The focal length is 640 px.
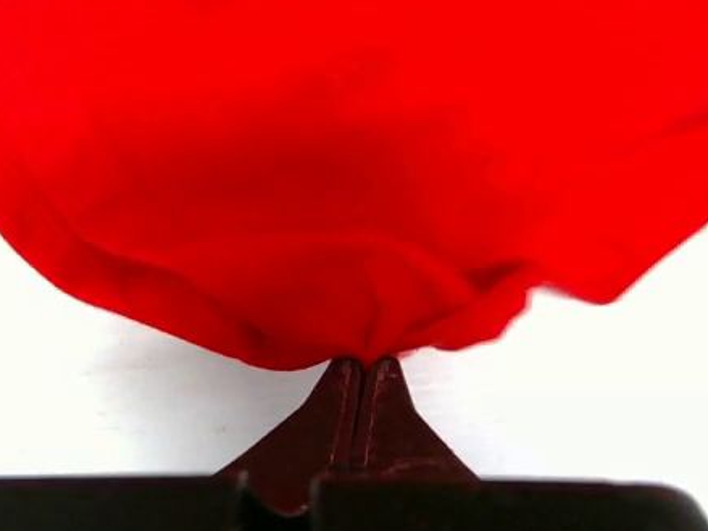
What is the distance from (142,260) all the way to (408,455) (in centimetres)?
10.5

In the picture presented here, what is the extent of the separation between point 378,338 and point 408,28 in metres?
0.080

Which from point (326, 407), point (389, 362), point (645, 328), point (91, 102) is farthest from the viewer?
point (645, 328)

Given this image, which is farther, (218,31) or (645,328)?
(645,328)

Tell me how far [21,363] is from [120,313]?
3.1 centimetres

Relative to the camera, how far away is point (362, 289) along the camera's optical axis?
0.566ft

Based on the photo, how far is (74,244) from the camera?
164 millimetres

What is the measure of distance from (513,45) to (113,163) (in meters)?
0.105

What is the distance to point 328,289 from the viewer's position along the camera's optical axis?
0.171 meters

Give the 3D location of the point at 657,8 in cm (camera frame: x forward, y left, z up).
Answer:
(16.1, -7.8, 6.6)

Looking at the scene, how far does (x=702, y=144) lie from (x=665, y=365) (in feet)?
0.228

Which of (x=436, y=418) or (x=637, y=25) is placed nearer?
(x=637, y=25)

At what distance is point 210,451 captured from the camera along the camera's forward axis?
0.607ft

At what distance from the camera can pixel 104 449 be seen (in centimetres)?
18.1

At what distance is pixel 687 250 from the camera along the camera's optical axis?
0.601ft

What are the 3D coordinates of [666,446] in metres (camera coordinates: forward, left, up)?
(0.204, -0.106, -0.061)

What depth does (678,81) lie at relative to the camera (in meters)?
0.164

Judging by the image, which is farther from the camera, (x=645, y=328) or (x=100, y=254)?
(x=645, y=328)

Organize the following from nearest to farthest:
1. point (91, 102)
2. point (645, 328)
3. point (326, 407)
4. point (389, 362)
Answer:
point (326, 407), point (389, 362), point (91, 102), point (645, 328)

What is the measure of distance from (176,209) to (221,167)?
0.63 inches

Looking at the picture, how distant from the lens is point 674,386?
0.647ft

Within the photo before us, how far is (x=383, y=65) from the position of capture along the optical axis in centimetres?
16.0

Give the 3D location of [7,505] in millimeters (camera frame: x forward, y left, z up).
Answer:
(34, 19, -13)
